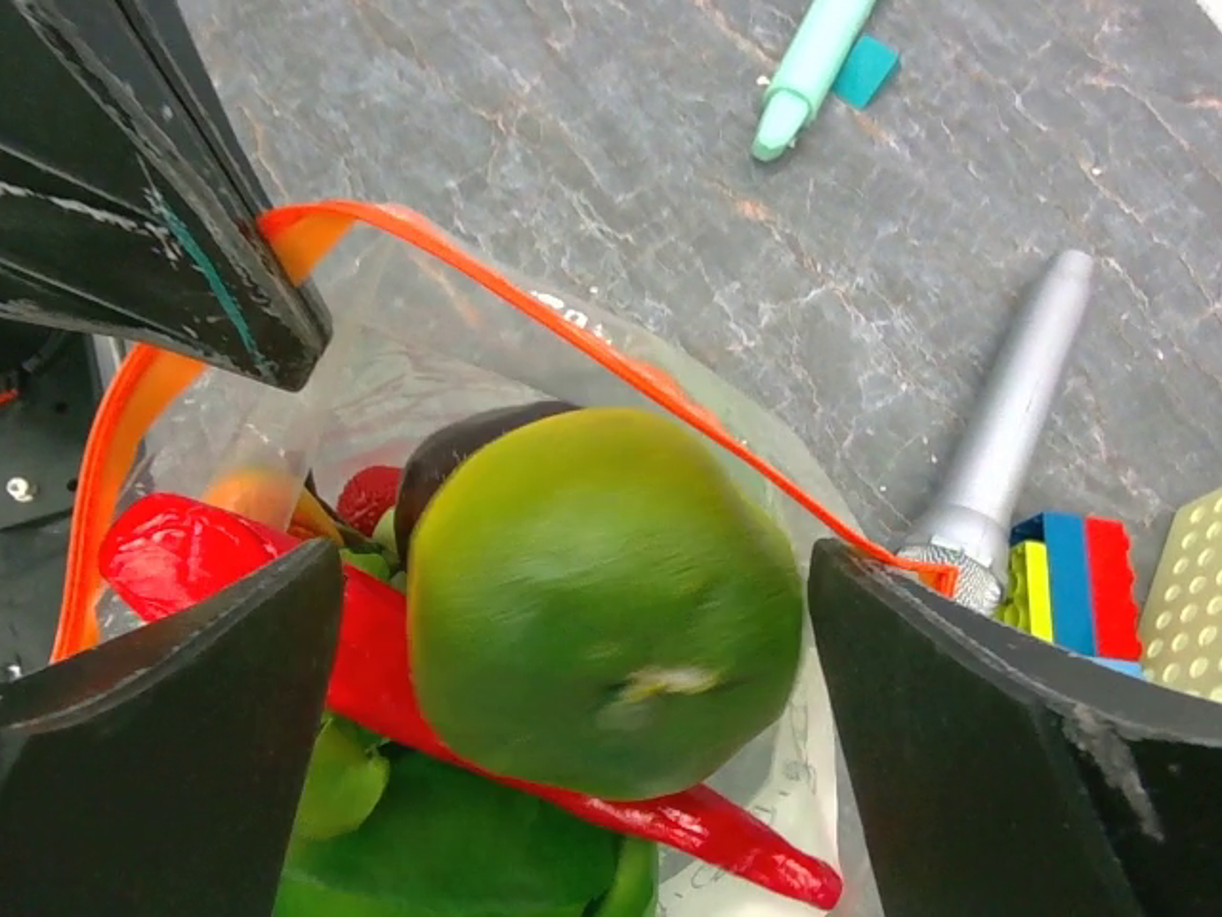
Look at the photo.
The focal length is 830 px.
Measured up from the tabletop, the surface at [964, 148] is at 0.0 cm.
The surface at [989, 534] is 4.3 cm above the tabletop.
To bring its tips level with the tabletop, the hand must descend 22.2 cm.
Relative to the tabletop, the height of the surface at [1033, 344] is 2.6 cm.
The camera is 36.7 cm above the tabletop.
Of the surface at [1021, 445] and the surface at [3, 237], the surface at [3, 237] is higher.
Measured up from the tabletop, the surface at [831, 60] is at 2.7 cm.
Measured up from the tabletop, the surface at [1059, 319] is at 2.7 cm.
